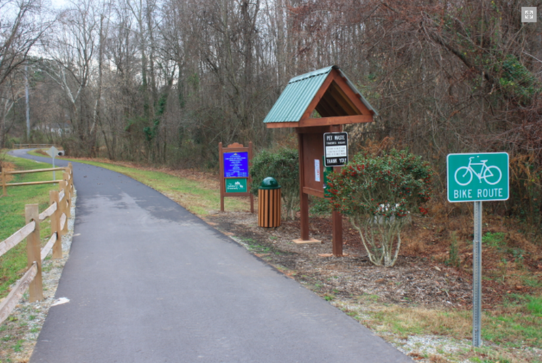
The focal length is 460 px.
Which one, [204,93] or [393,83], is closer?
[393,83]

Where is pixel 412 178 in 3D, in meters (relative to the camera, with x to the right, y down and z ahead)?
(2.17, -0.05, 7.09)

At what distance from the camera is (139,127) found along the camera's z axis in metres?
42.0

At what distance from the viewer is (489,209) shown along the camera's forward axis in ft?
37.3

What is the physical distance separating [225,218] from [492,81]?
7.59m

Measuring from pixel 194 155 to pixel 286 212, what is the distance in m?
21.0

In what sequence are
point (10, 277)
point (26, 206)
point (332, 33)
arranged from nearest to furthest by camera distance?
point (26, 206), point (10, 277), point (332, 33)

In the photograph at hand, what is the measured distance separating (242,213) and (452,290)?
8.79m

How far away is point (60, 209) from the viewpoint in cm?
948

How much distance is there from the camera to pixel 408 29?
31.6 ft

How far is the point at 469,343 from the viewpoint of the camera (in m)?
4.53

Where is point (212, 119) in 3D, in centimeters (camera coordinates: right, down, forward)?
(-372, -396, 2948)

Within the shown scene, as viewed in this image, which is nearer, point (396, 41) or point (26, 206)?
point (26, 206)

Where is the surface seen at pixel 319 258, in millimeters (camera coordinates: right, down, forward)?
(883, 1395, 8453)

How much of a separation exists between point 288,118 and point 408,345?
496 centimetres

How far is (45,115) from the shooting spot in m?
63.6

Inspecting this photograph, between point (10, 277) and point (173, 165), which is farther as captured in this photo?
point (173, 165)

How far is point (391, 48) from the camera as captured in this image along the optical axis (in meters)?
10.5

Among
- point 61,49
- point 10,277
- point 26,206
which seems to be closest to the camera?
point 26,206

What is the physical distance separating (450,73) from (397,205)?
4.46 meters

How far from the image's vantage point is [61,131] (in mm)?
59188

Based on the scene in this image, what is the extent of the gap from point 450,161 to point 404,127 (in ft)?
26.6

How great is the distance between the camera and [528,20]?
29.3 ft
